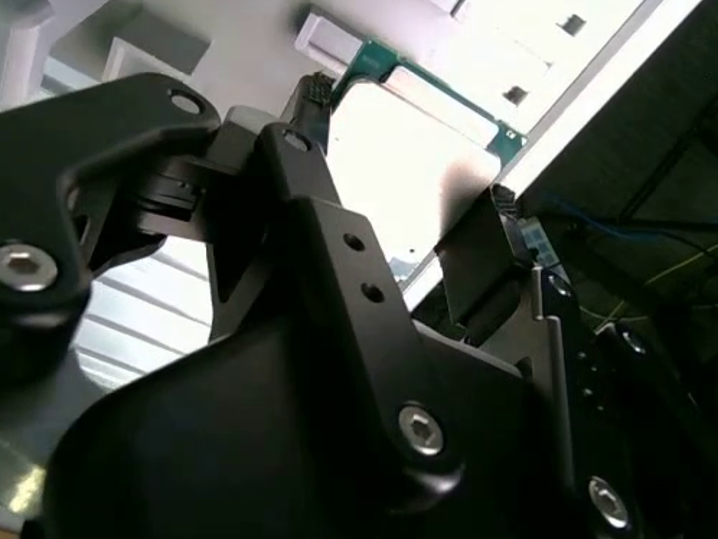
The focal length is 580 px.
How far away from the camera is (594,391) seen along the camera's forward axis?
0.320 feet

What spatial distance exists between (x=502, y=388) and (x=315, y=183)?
49 mm

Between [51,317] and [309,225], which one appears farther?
[309,225]

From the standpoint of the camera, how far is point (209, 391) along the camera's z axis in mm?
68

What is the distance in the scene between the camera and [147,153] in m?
0.097

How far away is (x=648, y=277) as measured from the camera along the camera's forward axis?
1369 millimetres

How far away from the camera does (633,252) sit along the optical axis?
1324mm

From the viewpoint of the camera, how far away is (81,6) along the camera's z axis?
18.0 centimetres

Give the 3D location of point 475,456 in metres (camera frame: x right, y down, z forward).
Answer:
(0.017, 0.027, 0.081)

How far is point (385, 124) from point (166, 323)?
0.287 m

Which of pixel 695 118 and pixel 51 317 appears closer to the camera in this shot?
pixel 51 317

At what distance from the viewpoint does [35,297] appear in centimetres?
6.1

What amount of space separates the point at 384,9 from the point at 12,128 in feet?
0.673

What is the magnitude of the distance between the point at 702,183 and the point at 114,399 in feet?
4.508

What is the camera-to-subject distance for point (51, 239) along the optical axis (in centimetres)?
6.8

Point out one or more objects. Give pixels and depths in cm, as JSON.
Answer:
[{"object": "cpu", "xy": [400, 149], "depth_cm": 14.7}]

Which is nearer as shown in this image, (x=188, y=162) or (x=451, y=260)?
(x=188, y=162)

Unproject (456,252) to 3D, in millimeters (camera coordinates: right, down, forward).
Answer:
(26, -4, 156)
